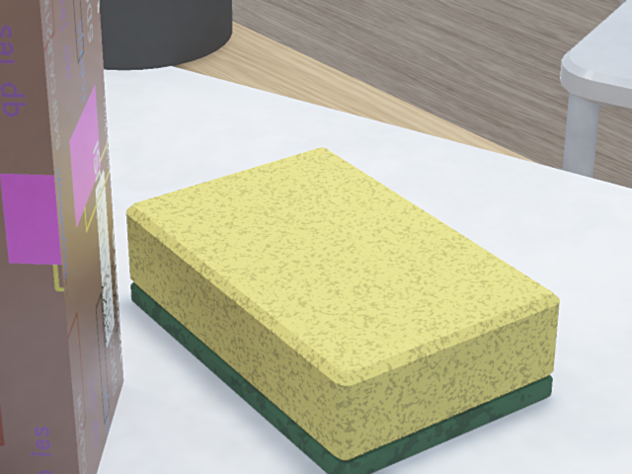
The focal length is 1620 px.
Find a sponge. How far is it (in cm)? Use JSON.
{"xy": [342, 309], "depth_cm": 38.9}
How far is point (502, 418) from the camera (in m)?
0.402
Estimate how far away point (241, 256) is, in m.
0.411
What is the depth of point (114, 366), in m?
0.399
